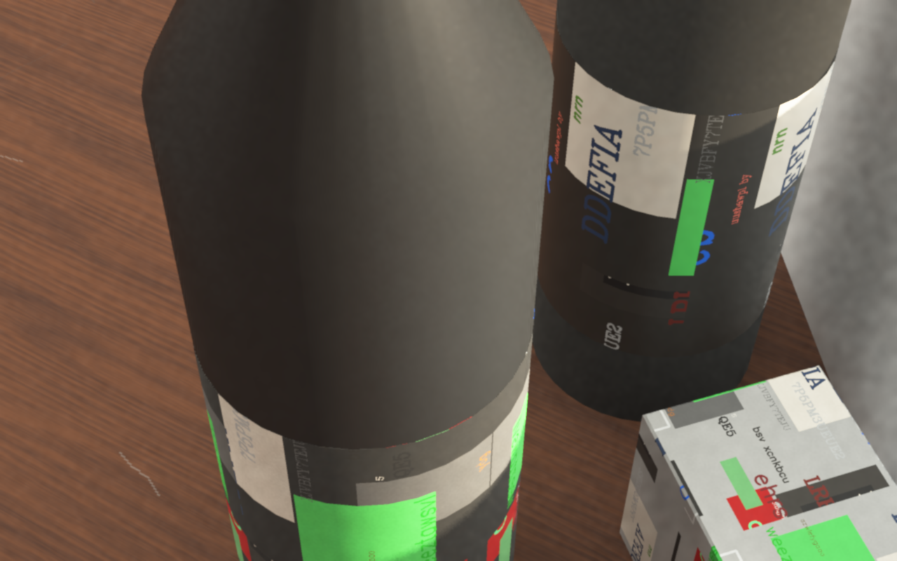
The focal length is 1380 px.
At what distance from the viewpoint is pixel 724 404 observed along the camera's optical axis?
435 mm

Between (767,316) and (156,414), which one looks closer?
(156,414)

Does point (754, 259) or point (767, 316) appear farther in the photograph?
point (767, 316)

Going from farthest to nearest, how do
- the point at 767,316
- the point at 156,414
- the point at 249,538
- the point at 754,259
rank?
the point at 767,316
the point at 156,414
the point at 754,259
the point at 249,538

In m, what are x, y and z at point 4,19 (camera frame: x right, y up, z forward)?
(-0.217, 0.128, 0.674)

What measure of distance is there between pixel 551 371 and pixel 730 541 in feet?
0.459

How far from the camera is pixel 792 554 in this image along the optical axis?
1.313 feet

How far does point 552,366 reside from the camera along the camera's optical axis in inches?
20.72

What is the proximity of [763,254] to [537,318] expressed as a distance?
9.8 cm

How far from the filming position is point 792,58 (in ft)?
1.288

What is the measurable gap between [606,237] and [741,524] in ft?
0.341

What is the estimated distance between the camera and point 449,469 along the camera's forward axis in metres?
0.342

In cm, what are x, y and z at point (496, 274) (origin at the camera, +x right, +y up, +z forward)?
(1.0, 0.1, 29.9)

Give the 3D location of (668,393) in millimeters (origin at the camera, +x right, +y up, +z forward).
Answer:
(81, -42, 506)

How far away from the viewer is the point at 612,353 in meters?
0.493

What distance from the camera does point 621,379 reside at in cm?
50.3

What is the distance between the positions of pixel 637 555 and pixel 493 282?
0.205 meters

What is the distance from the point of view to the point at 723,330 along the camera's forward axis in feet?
1.592

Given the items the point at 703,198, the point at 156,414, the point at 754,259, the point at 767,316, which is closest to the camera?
the point at 703,198

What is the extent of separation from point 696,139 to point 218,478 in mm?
215

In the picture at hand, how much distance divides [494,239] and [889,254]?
0.739 feet

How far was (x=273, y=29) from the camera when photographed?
25.5 centimetres

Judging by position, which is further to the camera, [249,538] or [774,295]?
[774,295]
